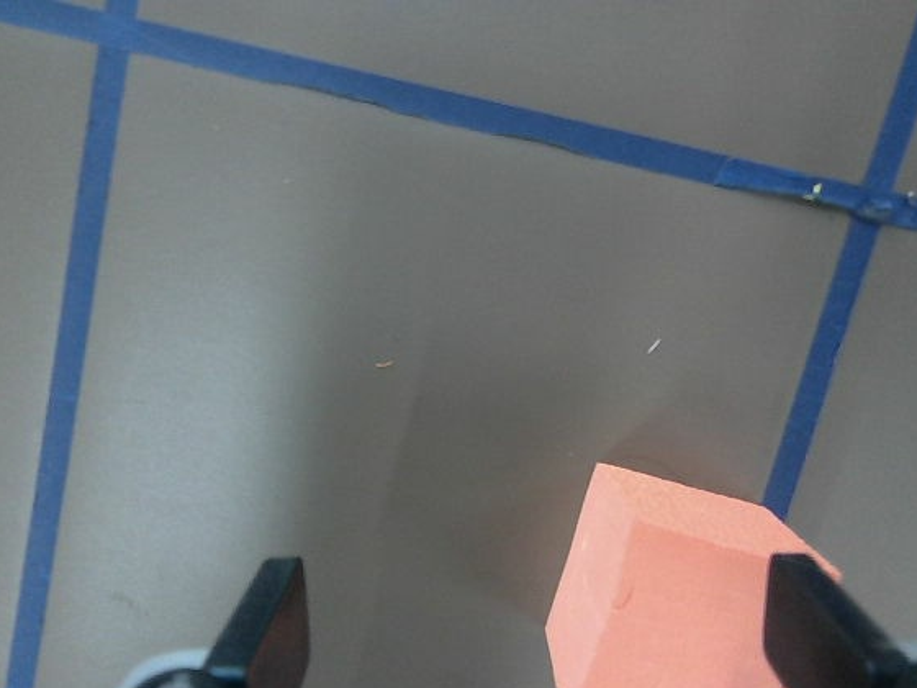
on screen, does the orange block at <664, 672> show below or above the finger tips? below
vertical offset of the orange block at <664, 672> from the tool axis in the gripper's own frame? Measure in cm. down: 4.4
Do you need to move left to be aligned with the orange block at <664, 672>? no
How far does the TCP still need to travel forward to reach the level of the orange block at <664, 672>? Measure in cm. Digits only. 3.7
